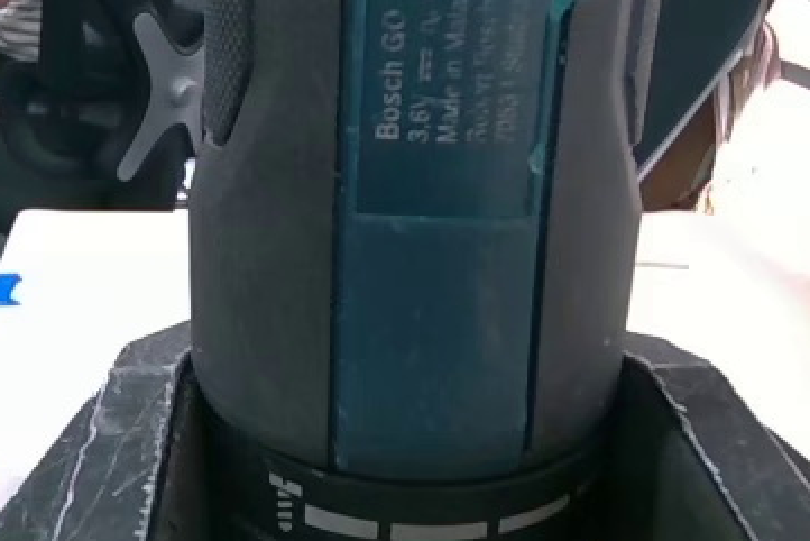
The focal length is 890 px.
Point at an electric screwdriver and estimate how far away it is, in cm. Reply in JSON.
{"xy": [416, 196], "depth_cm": 6.1}
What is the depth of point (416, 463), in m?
0.067
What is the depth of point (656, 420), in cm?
7.1
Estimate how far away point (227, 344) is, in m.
0.070
